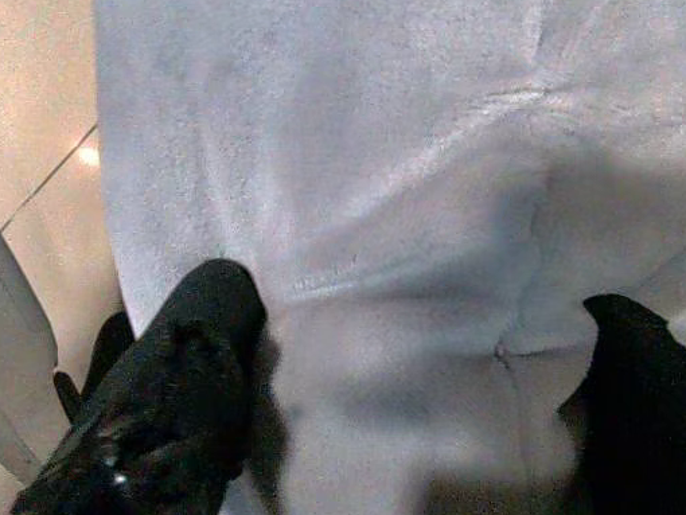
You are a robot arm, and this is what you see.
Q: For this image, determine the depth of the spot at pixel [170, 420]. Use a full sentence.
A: The spot at pixel [170, 420] lies at roughly 0.063 metres from the camera.
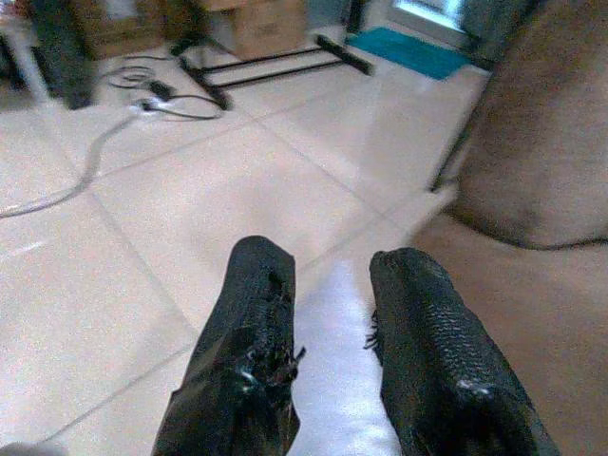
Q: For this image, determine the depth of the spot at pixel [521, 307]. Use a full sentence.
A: The spot at pixel [521, 307] lies at roughly 0.364 metres from the camera.
